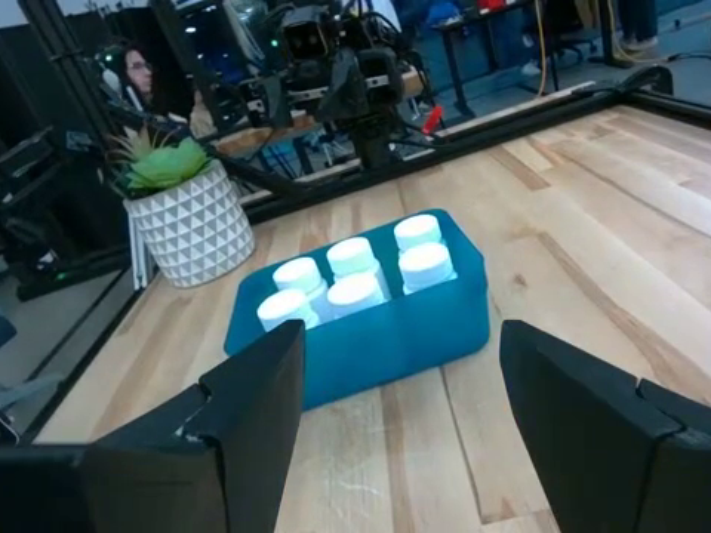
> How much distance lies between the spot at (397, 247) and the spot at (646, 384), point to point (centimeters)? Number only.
34.0
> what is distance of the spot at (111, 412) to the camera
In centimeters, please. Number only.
43.2
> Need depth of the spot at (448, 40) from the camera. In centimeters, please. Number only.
471.8
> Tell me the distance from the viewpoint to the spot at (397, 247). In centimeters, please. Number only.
41.1
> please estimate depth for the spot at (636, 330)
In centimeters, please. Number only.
30.8
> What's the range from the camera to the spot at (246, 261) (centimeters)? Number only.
64.1
